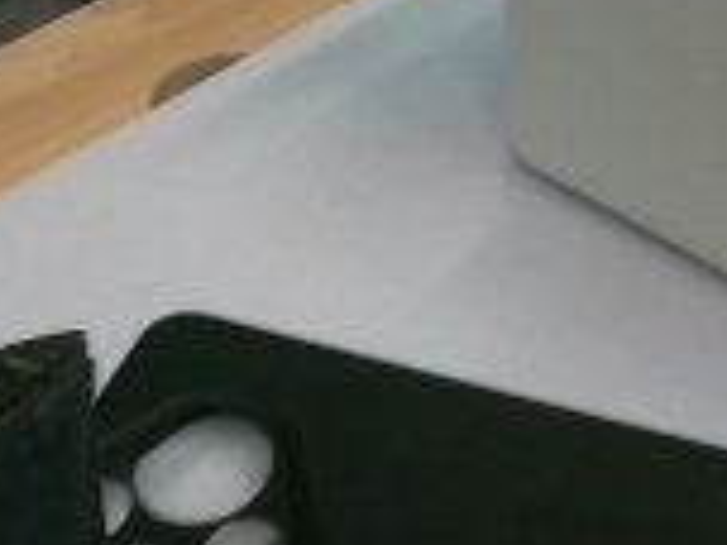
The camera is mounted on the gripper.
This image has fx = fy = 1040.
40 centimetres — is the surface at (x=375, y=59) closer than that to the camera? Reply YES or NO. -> YES
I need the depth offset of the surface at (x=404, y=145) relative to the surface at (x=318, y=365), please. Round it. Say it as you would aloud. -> seven centimetres
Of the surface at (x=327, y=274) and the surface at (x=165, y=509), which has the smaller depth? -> the surface at (x=165, y=509)
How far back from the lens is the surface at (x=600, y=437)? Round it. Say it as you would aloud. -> twenty-two centimetres
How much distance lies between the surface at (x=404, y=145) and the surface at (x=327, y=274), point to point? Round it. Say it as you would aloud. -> six centimetres
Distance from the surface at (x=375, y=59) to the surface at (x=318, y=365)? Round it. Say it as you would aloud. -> fourteen centimetres
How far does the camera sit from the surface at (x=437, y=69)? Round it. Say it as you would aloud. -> thirty-three centimetres
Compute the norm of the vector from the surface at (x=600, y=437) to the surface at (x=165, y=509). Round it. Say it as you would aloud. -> nine centimetres
